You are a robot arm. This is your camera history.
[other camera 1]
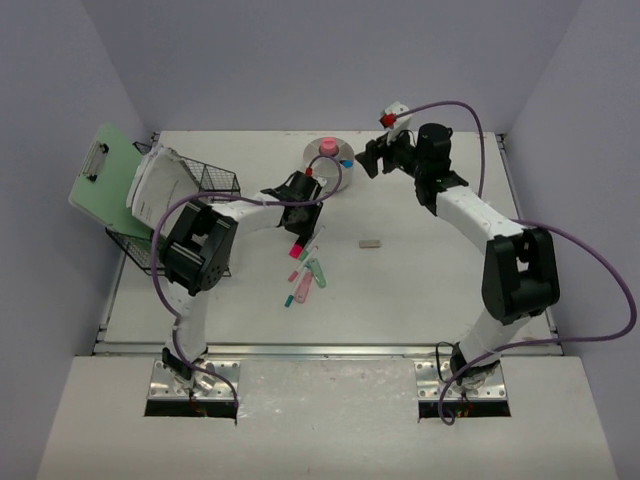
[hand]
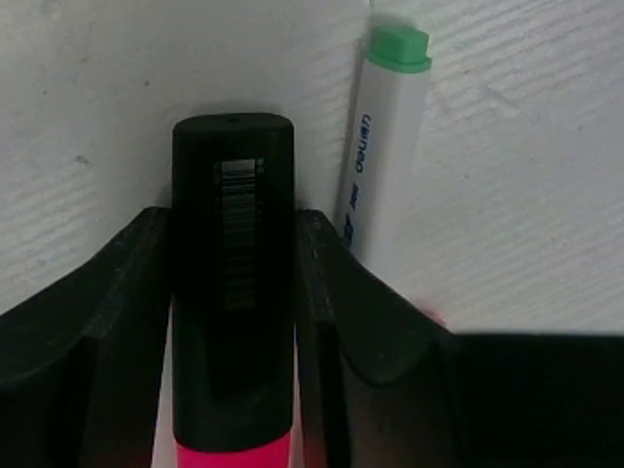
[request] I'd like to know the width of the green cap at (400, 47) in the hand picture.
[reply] 0.01m.
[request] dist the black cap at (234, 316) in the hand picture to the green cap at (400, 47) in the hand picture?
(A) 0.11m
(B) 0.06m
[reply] (B)
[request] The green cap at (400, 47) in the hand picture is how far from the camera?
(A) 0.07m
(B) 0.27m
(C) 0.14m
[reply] (C)
